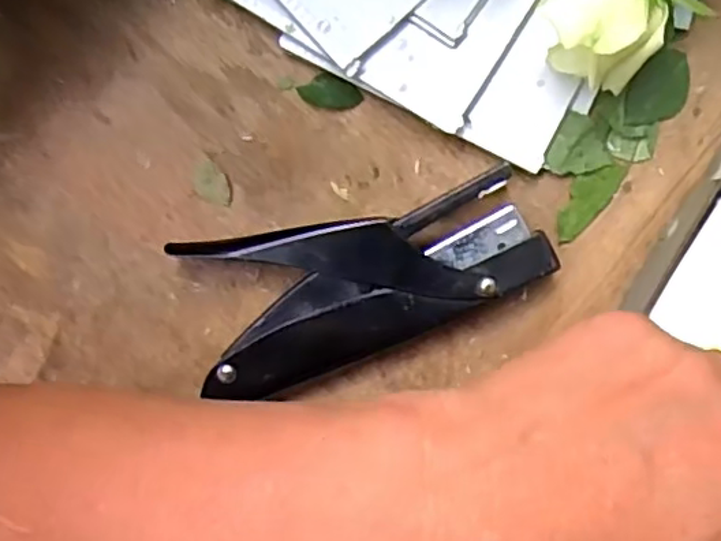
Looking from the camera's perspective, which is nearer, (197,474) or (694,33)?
(197,474)

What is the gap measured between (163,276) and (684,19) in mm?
244

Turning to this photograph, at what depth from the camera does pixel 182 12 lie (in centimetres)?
33.2

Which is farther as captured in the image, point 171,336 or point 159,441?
point 171,336

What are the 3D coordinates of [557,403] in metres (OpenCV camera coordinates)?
(0.046, 0.031, 0.180)

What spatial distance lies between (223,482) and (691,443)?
0.344 ft

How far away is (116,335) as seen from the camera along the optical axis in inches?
13.28

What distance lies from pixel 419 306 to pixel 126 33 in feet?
0.562

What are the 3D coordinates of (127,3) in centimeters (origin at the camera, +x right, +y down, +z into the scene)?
(-10.0, -11.5, 33.4)

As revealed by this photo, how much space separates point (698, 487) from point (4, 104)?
0.307m

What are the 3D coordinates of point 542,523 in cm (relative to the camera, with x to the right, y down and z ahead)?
(4.0, 5.5, 16.8)

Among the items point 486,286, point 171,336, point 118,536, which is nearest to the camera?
point 118,536

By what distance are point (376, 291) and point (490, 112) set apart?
0.088m

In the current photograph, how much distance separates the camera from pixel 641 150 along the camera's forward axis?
32.5 cm

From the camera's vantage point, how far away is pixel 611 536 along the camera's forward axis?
167 millimetres

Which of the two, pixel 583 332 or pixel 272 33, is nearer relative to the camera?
pixel 583 332

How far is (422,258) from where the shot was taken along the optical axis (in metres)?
0.302

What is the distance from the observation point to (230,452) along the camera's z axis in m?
0.178

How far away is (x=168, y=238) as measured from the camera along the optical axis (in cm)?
33.2

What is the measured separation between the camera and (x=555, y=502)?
0.170 metres

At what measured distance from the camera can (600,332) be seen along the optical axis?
0.190 metres

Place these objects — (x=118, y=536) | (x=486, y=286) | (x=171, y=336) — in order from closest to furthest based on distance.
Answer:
(x=118, y=536) → (x=486, y=286) → (x=171, y=336)

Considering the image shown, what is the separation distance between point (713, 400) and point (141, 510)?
133 mm
